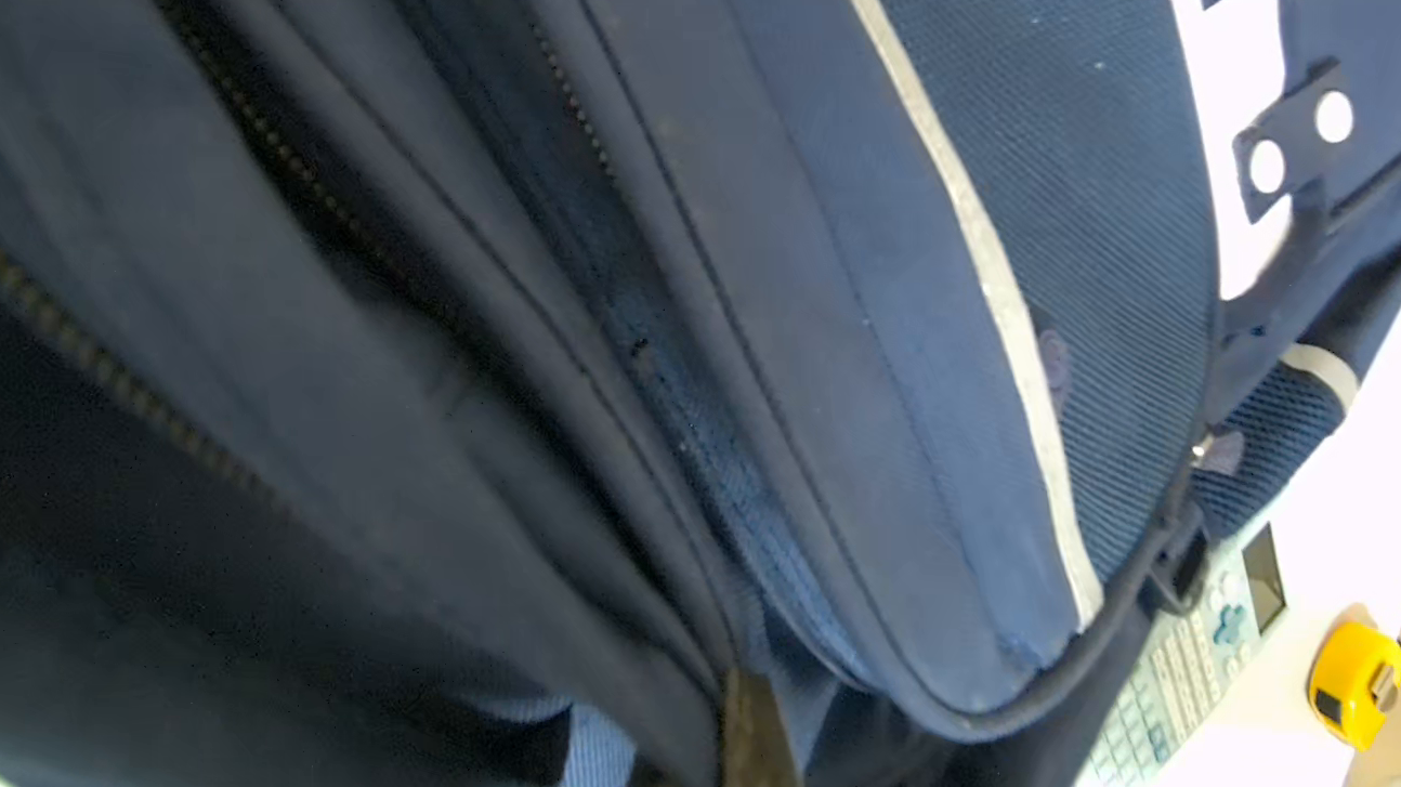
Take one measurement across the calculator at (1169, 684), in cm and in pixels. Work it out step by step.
True span ≈ 13.4 cm
Edges: (1096, 782), (1272, 549)
Span in pixels = √((1272 - 1096)² + (782 - 549)²) = 292 px
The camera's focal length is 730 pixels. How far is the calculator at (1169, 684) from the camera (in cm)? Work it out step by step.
Distance from the camera = focal length × true span / span in pixels = 730 × 13.4 / 292 = 33.5 cm
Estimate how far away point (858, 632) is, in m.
0.111
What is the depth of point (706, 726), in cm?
8.3
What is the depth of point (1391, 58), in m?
0.221
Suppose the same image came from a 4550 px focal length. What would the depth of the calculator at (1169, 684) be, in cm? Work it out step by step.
Distance from the camera = focal length × true span / span in pixels = 4550 × 13.4 / 292 = 208.8 cm
